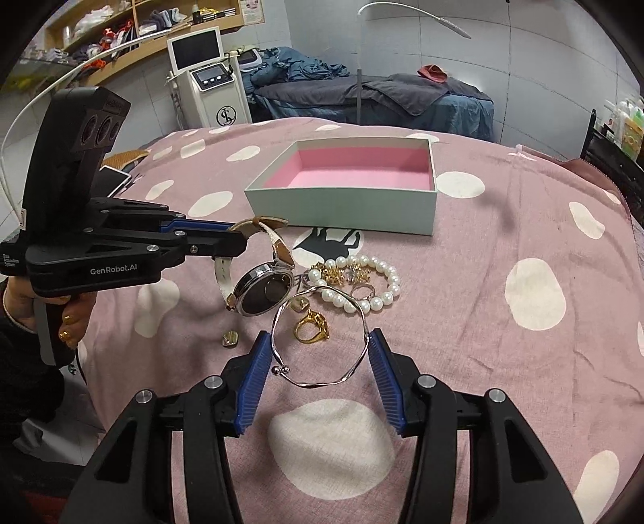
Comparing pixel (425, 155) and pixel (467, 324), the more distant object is pixel (425, 155).
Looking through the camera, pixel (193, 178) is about 15.9 inches away.
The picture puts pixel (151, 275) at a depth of 4.0 inches.
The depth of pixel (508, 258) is 6.9 inches.
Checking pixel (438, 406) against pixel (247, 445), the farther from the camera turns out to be pixel (247, 445).
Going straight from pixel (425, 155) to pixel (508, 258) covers 7.3 inches.
